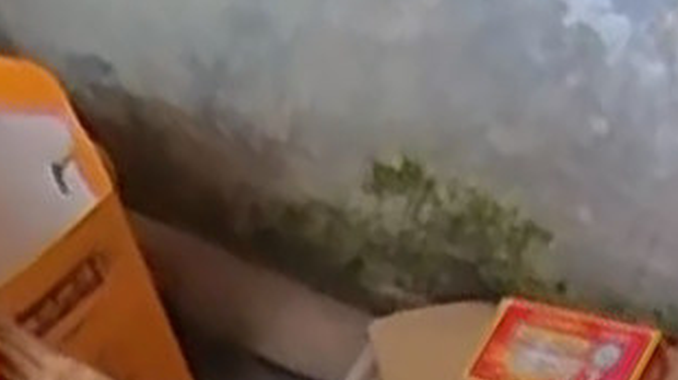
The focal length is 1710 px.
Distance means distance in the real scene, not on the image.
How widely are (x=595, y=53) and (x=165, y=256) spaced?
1.081ft

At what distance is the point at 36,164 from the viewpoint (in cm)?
101.5

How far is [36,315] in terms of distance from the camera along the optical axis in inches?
36.11

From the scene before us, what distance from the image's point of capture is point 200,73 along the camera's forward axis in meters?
1.030

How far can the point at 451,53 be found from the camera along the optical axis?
935 mm

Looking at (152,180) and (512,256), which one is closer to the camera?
(512,256)

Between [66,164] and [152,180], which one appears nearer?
[66,164]

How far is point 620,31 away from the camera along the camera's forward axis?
2.843 feet

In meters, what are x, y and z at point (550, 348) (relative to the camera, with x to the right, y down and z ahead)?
(0.115, 0.086, 0.926)

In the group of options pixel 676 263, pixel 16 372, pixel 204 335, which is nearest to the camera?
pixel 16 372

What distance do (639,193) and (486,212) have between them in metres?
0.104

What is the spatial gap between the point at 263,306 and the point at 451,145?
0.169 m

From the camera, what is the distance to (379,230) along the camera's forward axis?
3.434 ft

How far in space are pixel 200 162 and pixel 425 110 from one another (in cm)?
17.8

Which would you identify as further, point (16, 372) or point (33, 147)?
point (33, 147)

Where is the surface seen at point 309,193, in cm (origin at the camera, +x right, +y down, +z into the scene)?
(-1.8, 0.2, 105.1)

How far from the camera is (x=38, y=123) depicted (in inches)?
39.18

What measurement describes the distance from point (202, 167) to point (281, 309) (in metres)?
0.106

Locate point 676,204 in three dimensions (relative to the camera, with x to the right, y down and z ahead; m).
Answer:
(0.184, 0.007, 0.923)

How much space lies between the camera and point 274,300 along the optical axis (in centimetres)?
105.6

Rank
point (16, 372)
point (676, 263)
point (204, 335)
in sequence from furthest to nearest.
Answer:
point (204, 335) → point (676, 263) → point (16, 372)

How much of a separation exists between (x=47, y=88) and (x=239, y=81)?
0.368 ft

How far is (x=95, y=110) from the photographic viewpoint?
1105 millimetres
